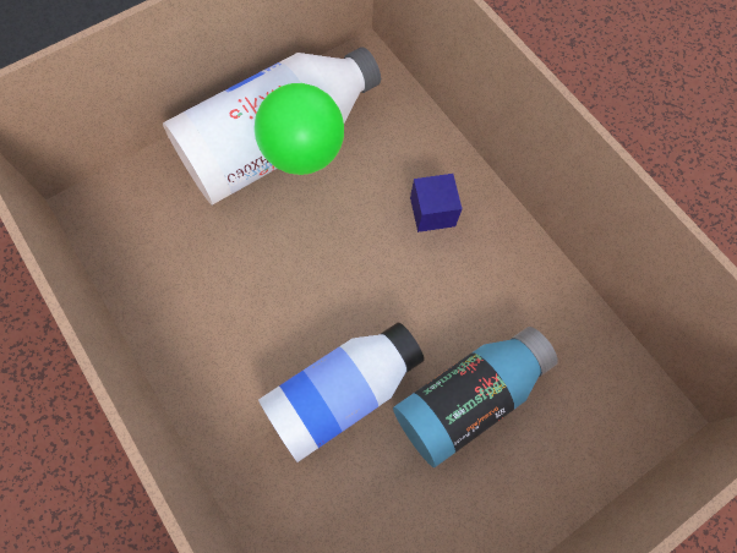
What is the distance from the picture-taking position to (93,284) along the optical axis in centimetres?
43.1

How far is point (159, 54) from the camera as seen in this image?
15.95 inches

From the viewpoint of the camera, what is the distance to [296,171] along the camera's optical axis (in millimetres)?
389

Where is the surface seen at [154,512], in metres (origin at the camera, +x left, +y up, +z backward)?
(0.132, -0.146, -0.383)

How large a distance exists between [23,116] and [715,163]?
492 millimetres

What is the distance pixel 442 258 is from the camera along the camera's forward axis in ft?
1.461

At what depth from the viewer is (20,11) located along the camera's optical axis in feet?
5.428

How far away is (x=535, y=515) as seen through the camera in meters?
0.386

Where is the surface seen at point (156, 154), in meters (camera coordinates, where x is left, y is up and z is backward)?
(0.161, 0.092, -0.469)

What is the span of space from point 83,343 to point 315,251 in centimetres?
18.1

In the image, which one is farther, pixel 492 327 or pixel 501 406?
pixel 492 327

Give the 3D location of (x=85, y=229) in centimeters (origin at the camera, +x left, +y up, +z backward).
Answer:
(20.4, 3.4, -44.5)

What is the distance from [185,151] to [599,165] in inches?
10.06

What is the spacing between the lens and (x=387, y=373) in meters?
0.375

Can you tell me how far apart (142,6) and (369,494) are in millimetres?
327

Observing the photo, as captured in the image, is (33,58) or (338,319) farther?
(338,319)

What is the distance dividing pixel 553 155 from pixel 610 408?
0.169 m

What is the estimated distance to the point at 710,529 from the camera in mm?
389

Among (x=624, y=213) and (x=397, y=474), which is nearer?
(x=624, y=213)

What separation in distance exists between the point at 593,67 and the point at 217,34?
0.302m

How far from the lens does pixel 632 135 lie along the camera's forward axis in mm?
491
